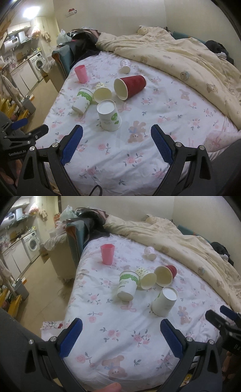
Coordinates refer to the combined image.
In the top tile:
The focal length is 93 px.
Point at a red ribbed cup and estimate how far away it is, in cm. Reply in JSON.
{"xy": [131, 85], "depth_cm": 33.2}
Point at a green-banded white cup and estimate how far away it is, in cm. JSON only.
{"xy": [82, 102], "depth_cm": 31.5}
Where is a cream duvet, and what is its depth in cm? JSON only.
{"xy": [180, 52], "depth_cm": 50.8}
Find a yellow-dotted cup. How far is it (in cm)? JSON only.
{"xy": [102, 92], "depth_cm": 34.3}
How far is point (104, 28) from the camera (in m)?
1.246
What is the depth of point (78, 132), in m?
0.096
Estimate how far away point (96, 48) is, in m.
1.046
